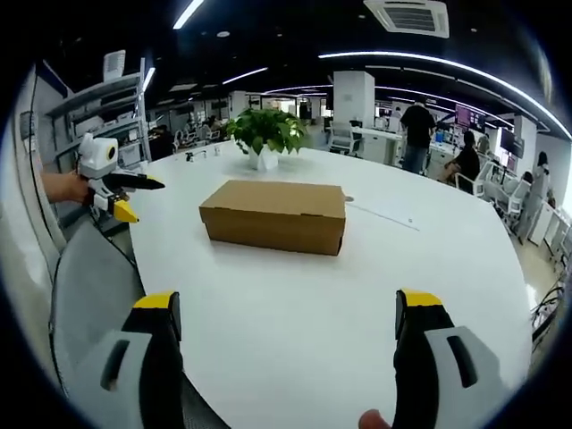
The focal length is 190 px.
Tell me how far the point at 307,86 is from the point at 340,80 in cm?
121.2

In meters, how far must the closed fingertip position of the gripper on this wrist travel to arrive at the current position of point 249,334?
0.17

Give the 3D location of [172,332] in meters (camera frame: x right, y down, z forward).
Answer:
(-0.053, 0.057, 0.062)

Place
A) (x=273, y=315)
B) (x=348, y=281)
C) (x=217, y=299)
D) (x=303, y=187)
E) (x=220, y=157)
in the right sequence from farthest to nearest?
(x=220, y=157), (x=303, y=187), (x=348, y=281), (x=217, y=299), (x=273, y=315)

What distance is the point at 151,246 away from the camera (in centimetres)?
38.6

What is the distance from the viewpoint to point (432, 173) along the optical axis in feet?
7.24

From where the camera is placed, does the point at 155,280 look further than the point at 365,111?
No

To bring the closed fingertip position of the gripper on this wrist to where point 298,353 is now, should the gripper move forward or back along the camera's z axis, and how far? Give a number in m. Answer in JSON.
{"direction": "forward", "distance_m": 0.068}

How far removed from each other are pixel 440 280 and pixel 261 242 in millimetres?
388

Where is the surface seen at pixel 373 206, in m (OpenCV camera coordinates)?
(0.265, -0.013, 0.536)

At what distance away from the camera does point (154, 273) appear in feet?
1.01

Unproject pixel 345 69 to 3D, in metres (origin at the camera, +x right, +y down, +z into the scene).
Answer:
(1.739, -4.204, 4.213)

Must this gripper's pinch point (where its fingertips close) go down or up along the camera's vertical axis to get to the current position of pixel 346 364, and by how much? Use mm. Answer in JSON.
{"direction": "down", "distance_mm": 143}

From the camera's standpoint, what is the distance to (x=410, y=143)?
83.80 inches

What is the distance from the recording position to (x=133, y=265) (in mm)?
322

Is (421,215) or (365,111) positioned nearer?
(421,215)

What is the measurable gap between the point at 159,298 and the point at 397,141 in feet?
11.79

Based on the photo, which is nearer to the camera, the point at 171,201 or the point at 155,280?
the point at 155,280

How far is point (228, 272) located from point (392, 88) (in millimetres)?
6837

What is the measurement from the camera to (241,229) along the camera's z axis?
37.6 centimetres

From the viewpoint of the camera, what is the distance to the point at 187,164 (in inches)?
42.79

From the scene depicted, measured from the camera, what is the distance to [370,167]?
0.91m

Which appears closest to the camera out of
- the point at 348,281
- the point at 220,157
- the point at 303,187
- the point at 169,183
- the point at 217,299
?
the point at 217,299

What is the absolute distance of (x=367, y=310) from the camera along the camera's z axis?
246 mm

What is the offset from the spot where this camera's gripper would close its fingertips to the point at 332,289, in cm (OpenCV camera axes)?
(6.7, 7.6, 16.4)

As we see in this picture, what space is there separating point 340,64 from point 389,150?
129.72 inches

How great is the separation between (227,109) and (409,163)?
6.28 meters
